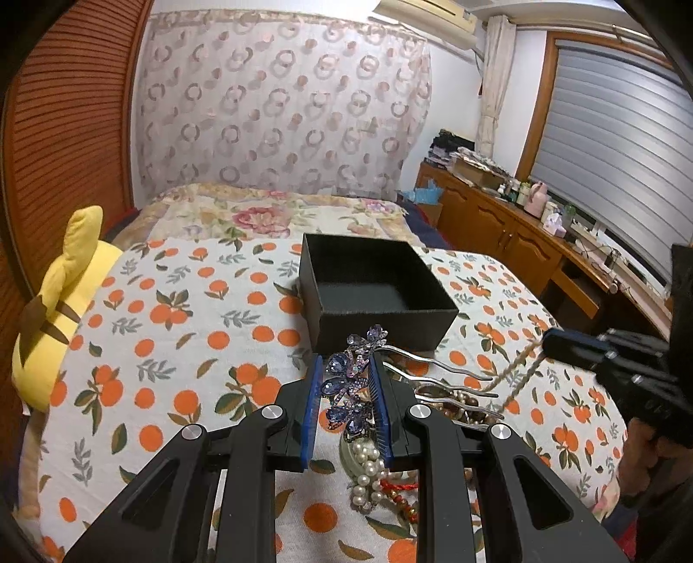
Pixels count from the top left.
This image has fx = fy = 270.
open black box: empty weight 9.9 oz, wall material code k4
In this picture, how far from the camera is the hair comb near (x=353, y=381)? In mm, please. Roughly is fine. Reply in plain English. 121 millimeters, roughly.
Tell me the distance between the surface at (x=498, y=129) and the hair comb near (x=353, y=381). In mm, please. Roughly is fine. Reply in plain English. Somewhere around 2452 millimeters.
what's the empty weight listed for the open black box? 9.9 oz
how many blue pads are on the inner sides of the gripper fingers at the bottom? there are two blue pads, one on each finger.
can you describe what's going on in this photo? a gripper is holding a jeweled hair piece with long metal prongs over a fruit-patterned cloth, with beaded jewelry below and an open black box behind it. the room has a patterned curtain at the back, wooden cabinets and a blind-covered window on the right, and a yellow plush-looking item on the left. part of a second black gripper and a hand show at the right edge.
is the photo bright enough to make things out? yes, it's well lit overall
Please verify whether the lens is less than 80 millimeters from the orange-print cloth near (x=173, y=346). No.
